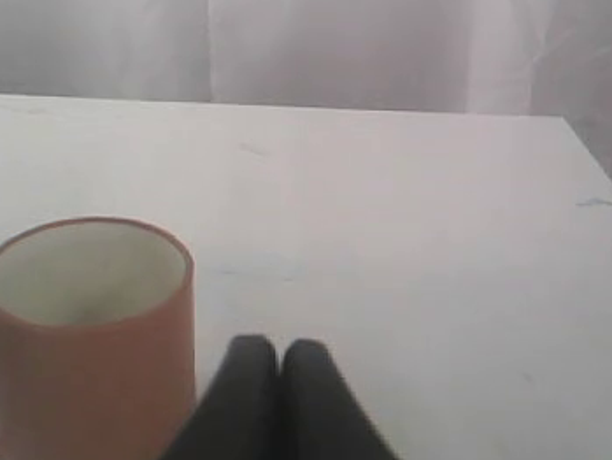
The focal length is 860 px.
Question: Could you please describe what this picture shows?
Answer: A reddish-orange cup with a pale interior stands on a white tabletop, with dark gripper fingers at the bottom edge and a whitish sheet-like backdrop behind.

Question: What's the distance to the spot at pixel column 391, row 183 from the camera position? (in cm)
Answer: 61.9

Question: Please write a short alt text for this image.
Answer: A reddish-orange cup on a white table, seen from above a dark gripper.

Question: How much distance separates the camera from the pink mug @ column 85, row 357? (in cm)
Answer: 30.8

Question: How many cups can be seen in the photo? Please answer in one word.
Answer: One

